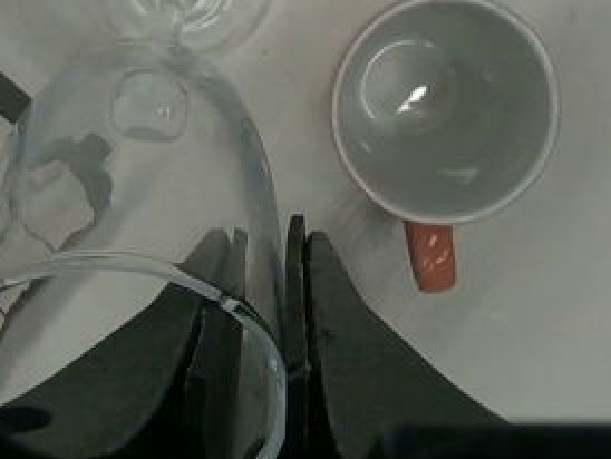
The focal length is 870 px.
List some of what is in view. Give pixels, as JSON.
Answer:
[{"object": "clear stemmed glass", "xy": [105, 186]}]

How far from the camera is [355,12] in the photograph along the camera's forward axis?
1.082 feet

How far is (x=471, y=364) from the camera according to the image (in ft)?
1.201

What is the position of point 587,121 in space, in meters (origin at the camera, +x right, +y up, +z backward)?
(0.112, 0.043, -0.343)

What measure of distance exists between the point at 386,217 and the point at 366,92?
0.051 metres

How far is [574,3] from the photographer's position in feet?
1.087

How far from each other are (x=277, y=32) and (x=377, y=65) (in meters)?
0.041

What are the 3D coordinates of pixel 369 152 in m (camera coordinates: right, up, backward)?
(0.022, 0.027, -0.305)

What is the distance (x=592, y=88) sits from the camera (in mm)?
339

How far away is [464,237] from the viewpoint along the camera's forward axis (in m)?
0.353

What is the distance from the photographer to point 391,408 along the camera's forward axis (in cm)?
8.7

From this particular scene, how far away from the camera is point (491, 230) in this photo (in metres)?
0.353

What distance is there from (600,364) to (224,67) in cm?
19.8

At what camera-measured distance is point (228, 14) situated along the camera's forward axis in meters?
0.329

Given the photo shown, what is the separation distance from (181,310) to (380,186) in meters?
0.167
